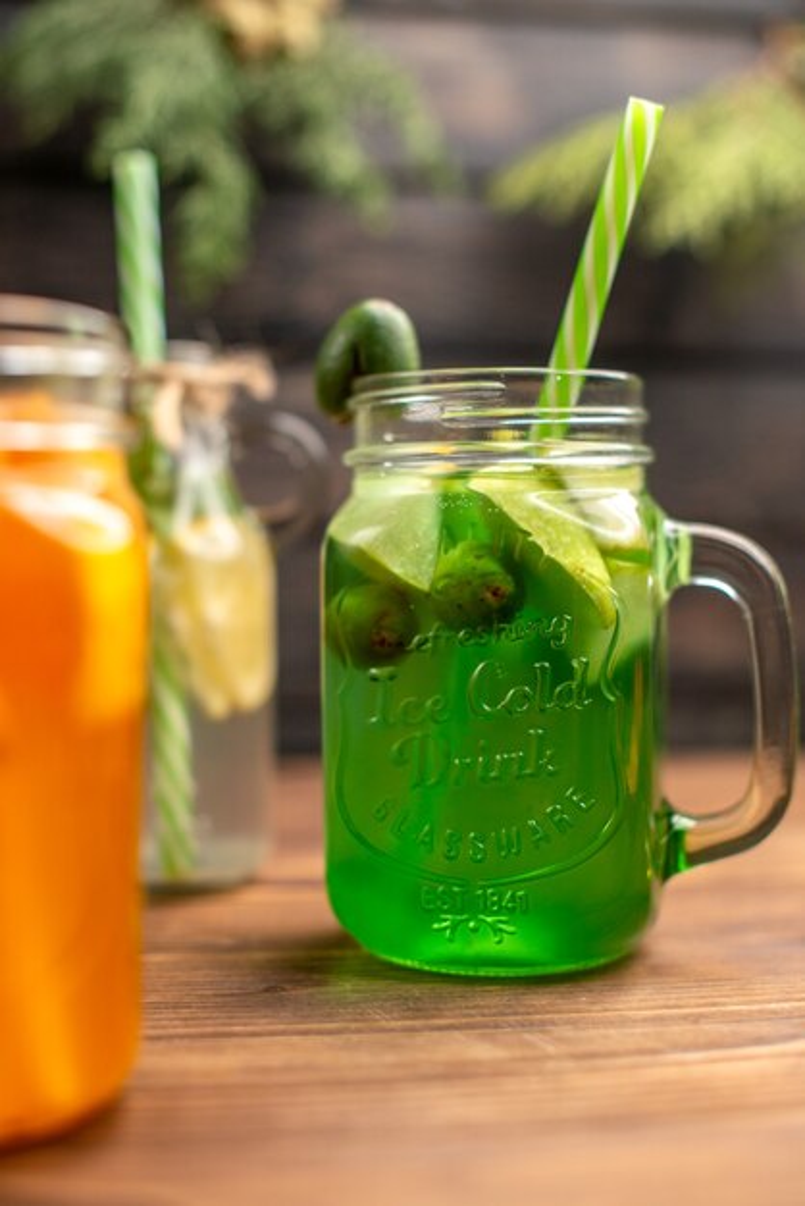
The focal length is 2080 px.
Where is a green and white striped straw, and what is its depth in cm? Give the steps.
Pixel: (164, 654)
Opposite edges: (135, 151), (176, 873)
Apparent span = sqrt((176 - 135)^2 + (873 - 151)^2) = 723 px
Real span ≈ 18.8 cm
Depth = focal length * real span / apparent span = 2080 * 18.8 / 723 = 54.1 cm
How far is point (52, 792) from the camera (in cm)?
38.7
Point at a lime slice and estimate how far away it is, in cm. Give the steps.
Pixel: (553, 532)
Opposite edges: (490, 474), (615, 619)
Apparent span = sqrt((615 - 490)^2 + (619 - 474)^2) = 191 px
Real span ≈ 4.1 cm
Depth = focal length * real span / apparent span = 2080 * 4.1 / 191 = 44.6 cm
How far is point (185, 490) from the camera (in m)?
0.55
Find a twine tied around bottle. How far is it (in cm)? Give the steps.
Pixel: (201, 390)
Opposite edges: (149, 409), (270, 365)
Apparent span = sqrt((270 - 149)^2 + (409 - 365)^2) = 129 px
Real span ≈ 3.4 cm
Depth = focal length * real span / apparent span = 2080 * 3.4 / 129 = 54.8 cm
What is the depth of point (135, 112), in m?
0.65
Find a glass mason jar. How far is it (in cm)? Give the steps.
Pixel: (520, 677)
Opposite edges: (509, 370), (526, 971)
Apparent span = sqrt((526 - 509)^2 + (971 - 370)^2) = 601 px
Real span ≈ 13.2 cm
Depth = focal length * real span / apparent span = 2080 * 13.2 / 601 = 45.7 cm
